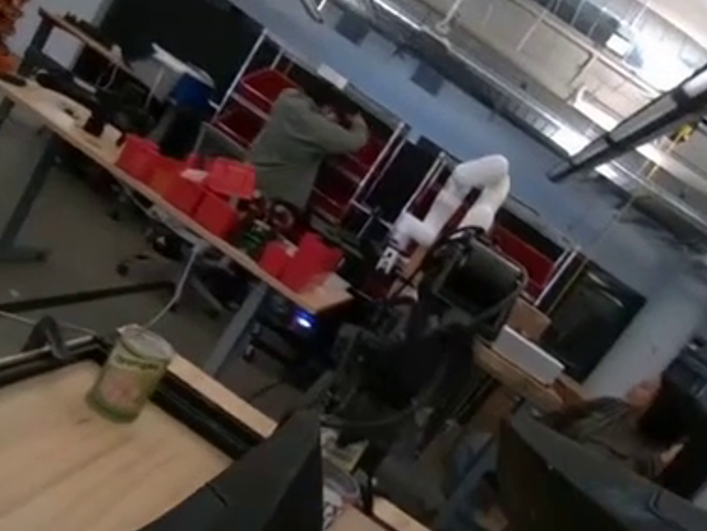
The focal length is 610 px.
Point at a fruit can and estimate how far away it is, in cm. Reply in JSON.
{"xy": [132, 370], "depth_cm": 73.3}
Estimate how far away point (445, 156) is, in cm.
458.0
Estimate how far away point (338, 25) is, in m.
4.749
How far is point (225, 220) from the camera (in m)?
2.333
